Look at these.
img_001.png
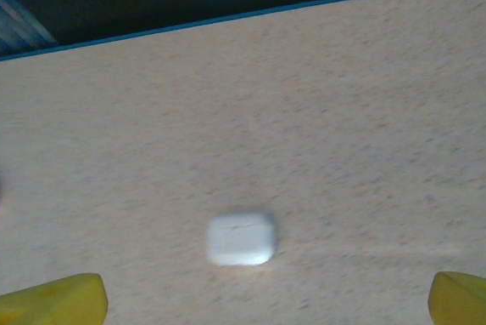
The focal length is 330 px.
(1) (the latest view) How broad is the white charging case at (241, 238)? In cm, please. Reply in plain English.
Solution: Best guess: 5.9 centimetres.
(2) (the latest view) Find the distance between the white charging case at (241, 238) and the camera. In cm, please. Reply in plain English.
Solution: 27.4 centimetres, roughly.
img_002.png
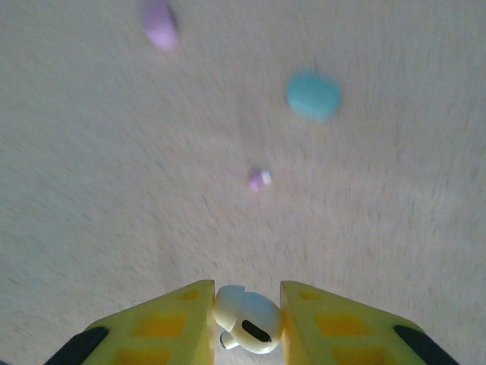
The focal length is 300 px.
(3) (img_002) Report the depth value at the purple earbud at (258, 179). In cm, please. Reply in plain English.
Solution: Estimated at 32.5 centimetres.
